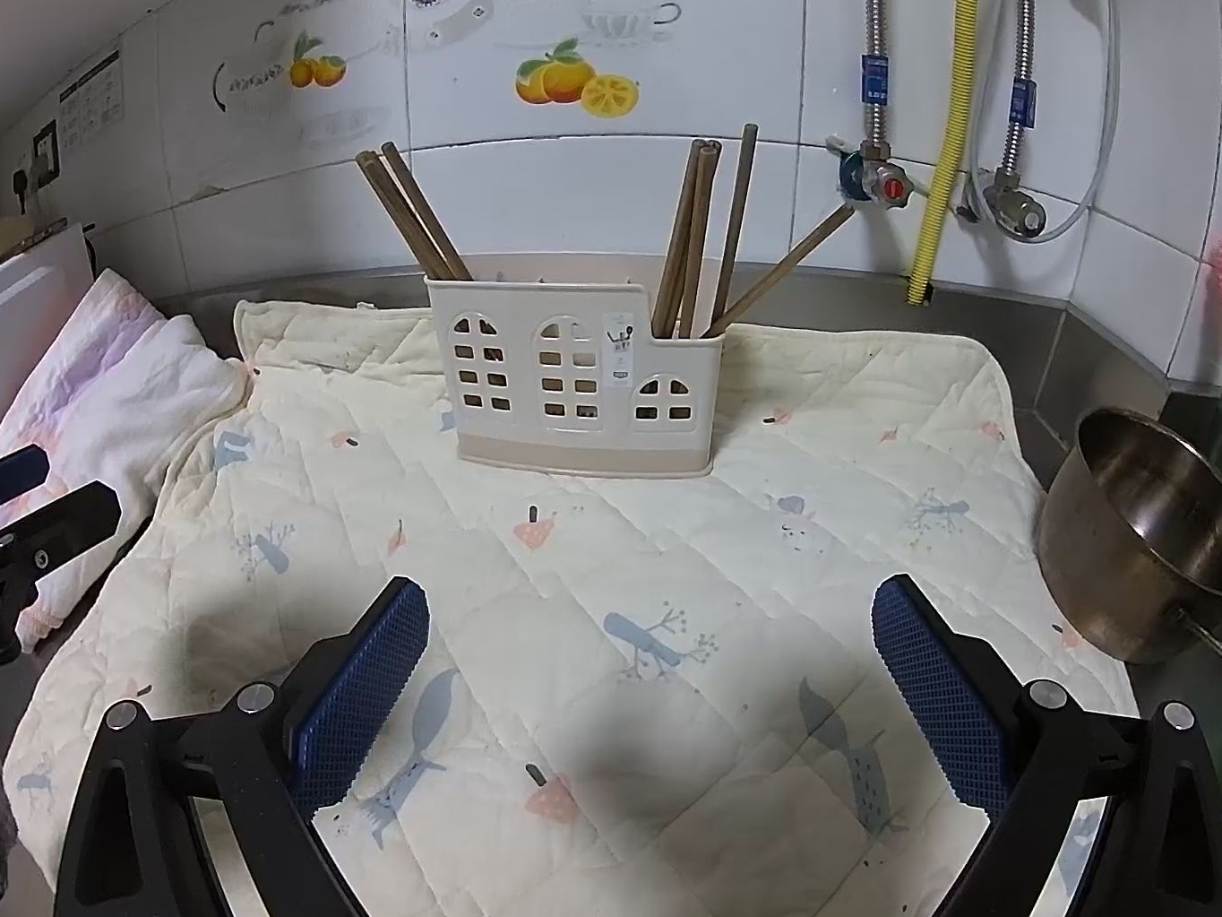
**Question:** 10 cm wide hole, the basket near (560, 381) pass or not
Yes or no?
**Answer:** no

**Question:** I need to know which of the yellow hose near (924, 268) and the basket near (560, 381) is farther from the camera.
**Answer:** the yellow hose

